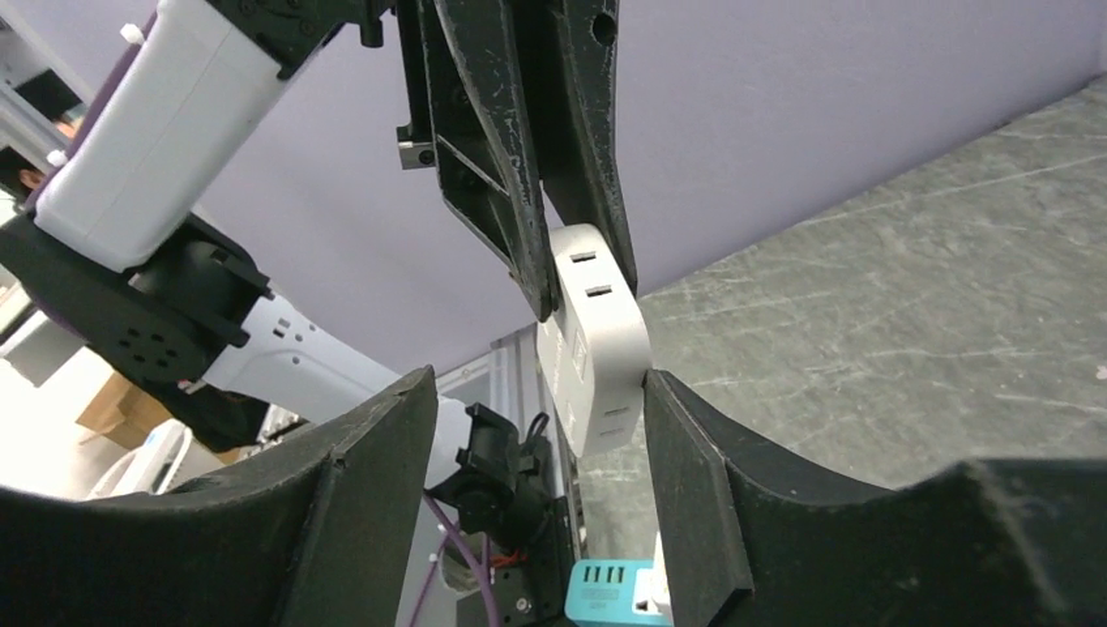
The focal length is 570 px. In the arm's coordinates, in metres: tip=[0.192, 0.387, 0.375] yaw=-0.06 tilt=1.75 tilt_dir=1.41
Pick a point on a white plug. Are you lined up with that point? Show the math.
White plug: at (593, 338)
Where the gripper would land if lowered vertically: (575, 425)
Offset right in the picture ~ 0.018 m
Offset up in the picture ~ 0.002 m
Picture right, in the arm's axes = (cos(yaw), sin(yaw)) = (cos(-0.06), sin(-0.06)) = (0.998, -0.060)
Picture up, in the arm's axes = (-sin(yaw), cos(yaw)) = (0.060, 0.998)
Move = offset right * picture right + offset up * picture up = 0.018 * (0.998, -0.060) + 0.002 * (0.060, 0.998) = (0.018, 0.001) m
New position = tip + move = (0.192, 0.387) + (0.018, 0.001) = (0.210, 0.388) m
Length of the move = sqrt(0.018**2 + 0.001**2) = 0.018 m
Lined up (within 0.02 m)? 0.018 < 0.02, so yes
